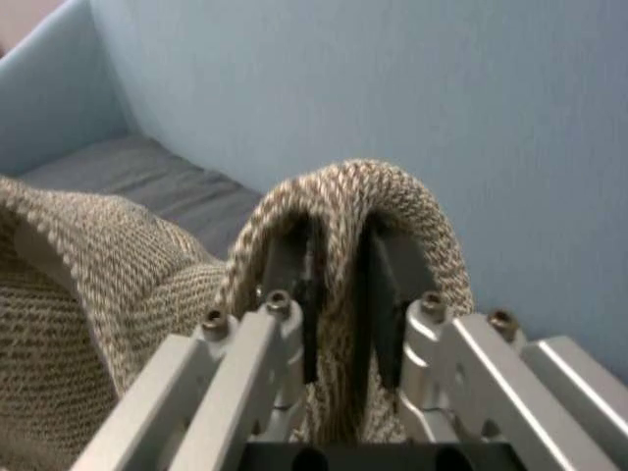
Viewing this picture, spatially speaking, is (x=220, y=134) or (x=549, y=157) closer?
(x=549, y=157)

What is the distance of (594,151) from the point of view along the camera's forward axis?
12.42 inches

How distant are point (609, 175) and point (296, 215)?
1.185 feet

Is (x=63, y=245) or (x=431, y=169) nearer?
(x=63, y=245)

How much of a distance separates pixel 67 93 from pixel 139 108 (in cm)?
20.5

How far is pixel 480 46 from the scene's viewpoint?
0.351 meters

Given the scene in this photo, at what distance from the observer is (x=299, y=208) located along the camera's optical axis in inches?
4.61

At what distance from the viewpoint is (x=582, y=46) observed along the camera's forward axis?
29.8 centimetres

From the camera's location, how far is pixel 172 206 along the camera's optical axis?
0.610 m

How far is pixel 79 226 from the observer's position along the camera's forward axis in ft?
0.453

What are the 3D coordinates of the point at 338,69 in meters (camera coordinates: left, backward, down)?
(-0.039, -0.475, -0.189)

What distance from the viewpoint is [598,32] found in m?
0.289

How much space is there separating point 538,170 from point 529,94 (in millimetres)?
63

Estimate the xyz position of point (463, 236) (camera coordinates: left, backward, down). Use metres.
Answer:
(-0.204, -0.427, -0.001)

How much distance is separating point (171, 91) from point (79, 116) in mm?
383

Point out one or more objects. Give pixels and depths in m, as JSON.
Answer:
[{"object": "garment", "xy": [99, 286], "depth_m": 0.129}]

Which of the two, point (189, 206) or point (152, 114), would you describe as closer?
point (189, 206)

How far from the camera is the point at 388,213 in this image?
12.3 cm
